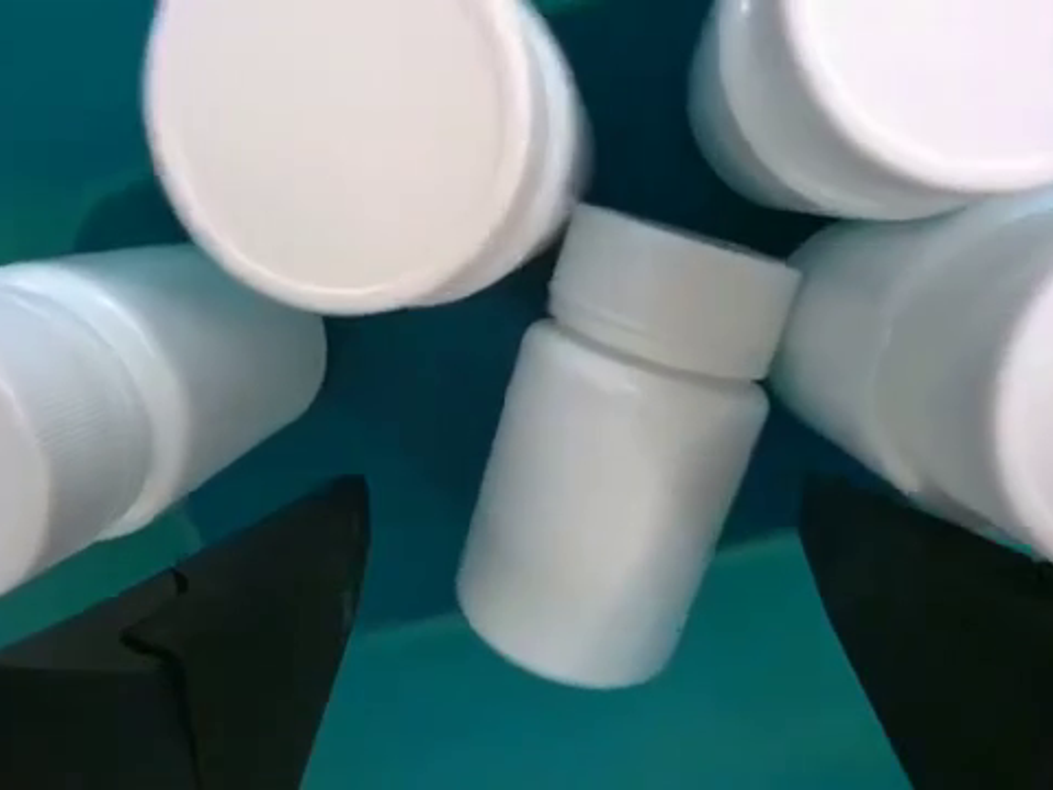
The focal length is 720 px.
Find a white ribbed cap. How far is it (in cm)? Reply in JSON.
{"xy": [667, 295], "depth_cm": 8.7}
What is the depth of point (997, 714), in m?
0.070
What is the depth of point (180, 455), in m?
0.093
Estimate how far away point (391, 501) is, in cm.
15.4
